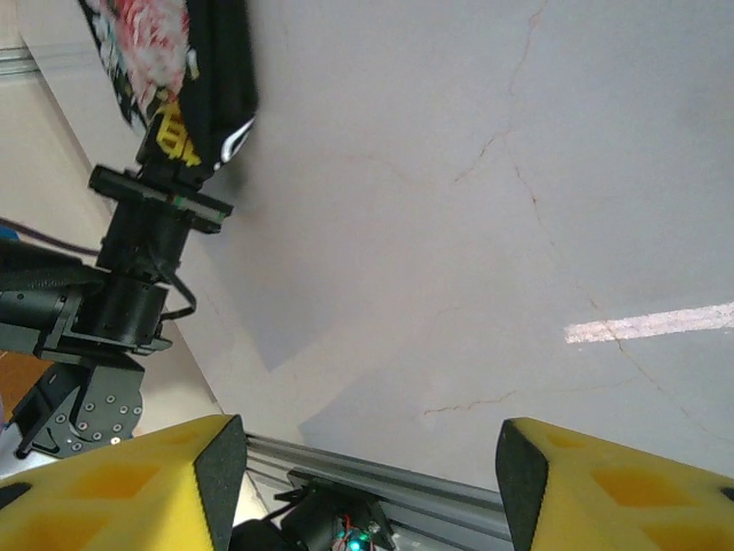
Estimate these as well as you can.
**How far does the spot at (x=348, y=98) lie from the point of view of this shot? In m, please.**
I'd estimate 0.268 m.

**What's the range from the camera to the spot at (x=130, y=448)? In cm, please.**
Looks like 7.4 cm.

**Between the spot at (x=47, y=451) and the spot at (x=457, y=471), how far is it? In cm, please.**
Roughly 29.1 cm in a straight line.

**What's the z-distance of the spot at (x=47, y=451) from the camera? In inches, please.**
It's about 11.8 in away.

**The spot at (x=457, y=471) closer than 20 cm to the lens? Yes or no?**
no

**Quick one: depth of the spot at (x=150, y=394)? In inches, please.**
It's 29.2 in away.

